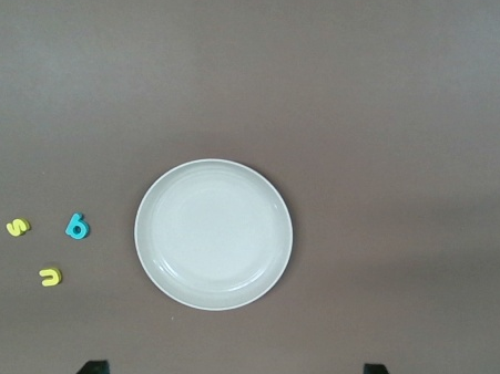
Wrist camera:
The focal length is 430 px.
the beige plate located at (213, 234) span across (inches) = 8
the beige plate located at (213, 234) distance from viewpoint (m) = 0.56
